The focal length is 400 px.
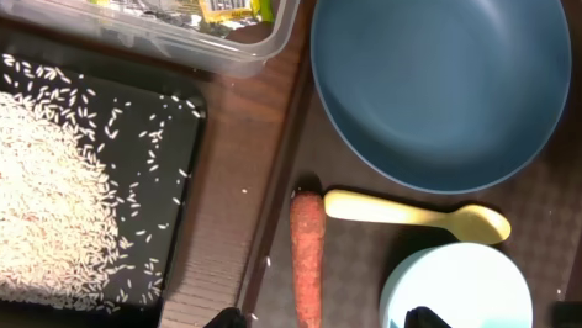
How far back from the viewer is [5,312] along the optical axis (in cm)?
28.3

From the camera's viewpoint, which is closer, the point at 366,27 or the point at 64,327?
the point at 64,327

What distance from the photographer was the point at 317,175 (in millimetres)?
316

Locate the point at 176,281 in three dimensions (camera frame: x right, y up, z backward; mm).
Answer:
(-86, -89, -305)

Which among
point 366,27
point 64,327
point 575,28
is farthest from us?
point 575,28

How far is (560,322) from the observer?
0.21 m

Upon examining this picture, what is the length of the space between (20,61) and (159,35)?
118 mm

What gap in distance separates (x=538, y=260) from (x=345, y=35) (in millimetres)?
258

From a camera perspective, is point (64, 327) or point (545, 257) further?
point (545, 257)

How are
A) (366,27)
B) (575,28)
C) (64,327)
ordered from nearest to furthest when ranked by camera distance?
(64,327), (366,27), (575,28)

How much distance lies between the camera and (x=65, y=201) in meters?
0.29

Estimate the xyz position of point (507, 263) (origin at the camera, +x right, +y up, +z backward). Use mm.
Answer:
(157, -72, -276)

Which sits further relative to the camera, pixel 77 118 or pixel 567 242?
pixel 567 242

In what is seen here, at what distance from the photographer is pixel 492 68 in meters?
0.33

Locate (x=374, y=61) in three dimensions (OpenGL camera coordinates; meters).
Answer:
(0.067, 0.083, -0.323)

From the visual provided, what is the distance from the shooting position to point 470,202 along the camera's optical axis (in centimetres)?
32.9

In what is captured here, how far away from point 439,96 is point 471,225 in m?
0.11

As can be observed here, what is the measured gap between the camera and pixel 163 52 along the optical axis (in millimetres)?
288

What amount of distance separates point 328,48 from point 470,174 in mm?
145

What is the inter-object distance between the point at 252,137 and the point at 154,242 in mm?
106

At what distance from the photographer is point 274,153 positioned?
31.6cm

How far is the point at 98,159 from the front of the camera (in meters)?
0.30

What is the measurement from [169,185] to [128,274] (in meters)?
0.07
